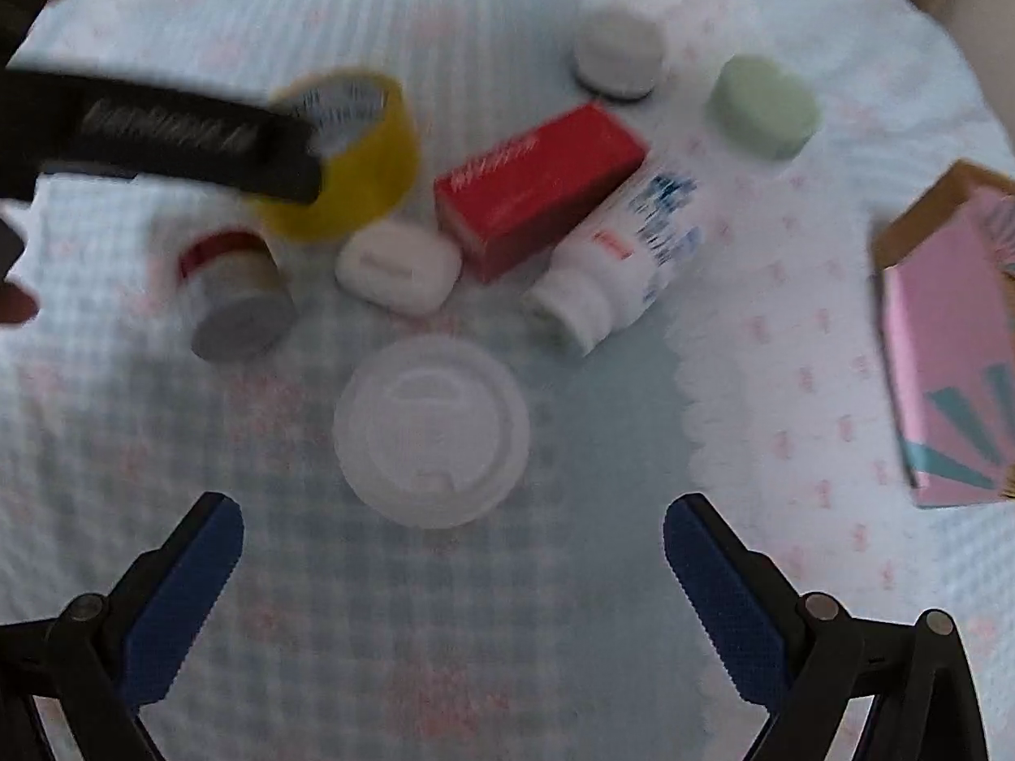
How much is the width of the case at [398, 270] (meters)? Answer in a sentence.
A gripper closing on the case at [398, 270] needs an opening of about 0.056 m.
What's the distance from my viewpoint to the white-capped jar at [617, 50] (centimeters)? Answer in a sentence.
The distance between the lens and the white-capped jar at [617, 50] is 23.1 cm.
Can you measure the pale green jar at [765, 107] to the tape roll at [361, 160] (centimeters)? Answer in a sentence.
Measured point to point, the pale green jar at [765, 107] and the tape roll at [361, 160] are 22.7 cm apart.
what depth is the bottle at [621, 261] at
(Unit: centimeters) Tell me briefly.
The bottle at [621, 261] sits 18.9 cm from the camera.
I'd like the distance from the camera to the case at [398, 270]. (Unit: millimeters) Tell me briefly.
The case at [398, 270] is at a depth of 222 mm.
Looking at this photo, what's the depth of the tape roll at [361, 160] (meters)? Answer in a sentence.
The tape roll at [361, 160] is at a depth of 0.211 m.
